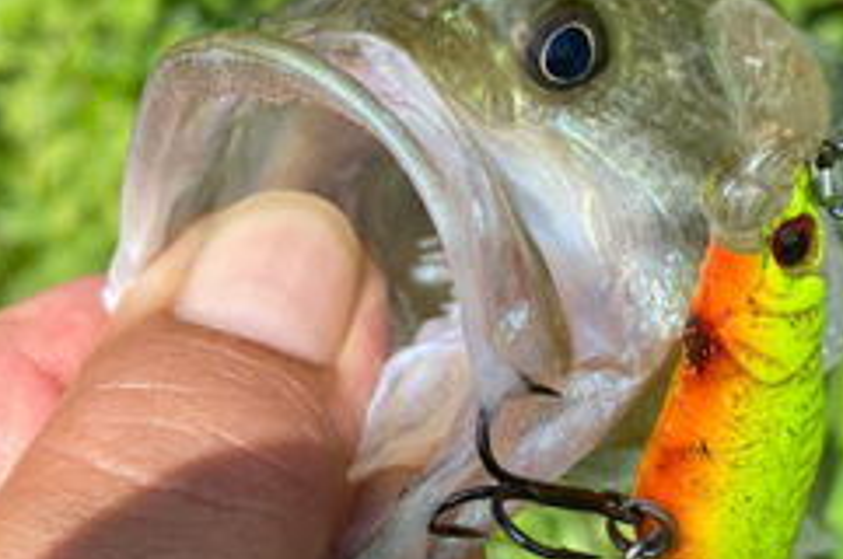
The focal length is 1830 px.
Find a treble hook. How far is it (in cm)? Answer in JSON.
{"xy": [568, 501], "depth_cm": 13.6}
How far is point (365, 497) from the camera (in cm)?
15.2
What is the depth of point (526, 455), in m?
0.14
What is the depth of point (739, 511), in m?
0.14
